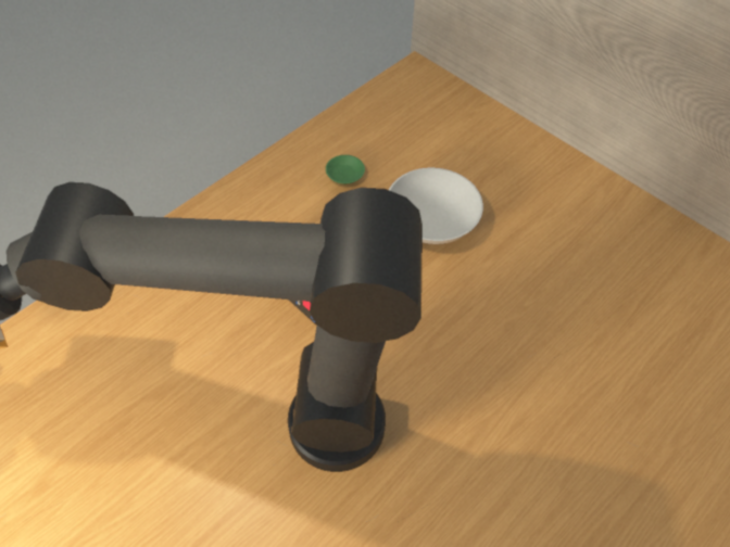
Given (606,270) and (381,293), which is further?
(606,270)

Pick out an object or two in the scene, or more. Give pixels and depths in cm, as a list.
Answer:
- bowl [441, 203]: 132.2 cm

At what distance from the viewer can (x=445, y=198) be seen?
1.32 m

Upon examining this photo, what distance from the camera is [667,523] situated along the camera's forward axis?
995mm

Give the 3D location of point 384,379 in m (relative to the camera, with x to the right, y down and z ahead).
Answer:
(0.030, 0.165, 1.115)

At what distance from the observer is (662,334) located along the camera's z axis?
3.844ft

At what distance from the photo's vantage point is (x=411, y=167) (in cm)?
138.0

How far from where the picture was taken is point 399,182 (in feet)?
4.27

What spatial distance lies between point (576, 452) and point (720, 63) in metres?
0.63

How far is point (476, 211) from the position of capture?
1.28m

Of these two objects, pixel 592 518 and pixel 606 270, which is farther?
pixel 606 270

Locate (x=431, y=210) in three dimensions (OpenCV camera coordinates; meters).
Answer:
(0.122, -0.116, 1.313)

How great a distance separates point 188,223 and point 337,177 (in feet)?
1.96

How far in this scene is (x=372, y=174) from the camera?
4.490 feet

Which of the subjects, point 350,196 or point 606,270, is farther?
point 606,270

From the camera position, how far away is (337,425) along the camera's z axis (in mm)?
922

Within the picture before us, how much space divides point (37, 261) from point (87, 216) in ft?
0.26

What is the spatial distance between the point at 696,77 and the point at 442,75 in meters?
0.55
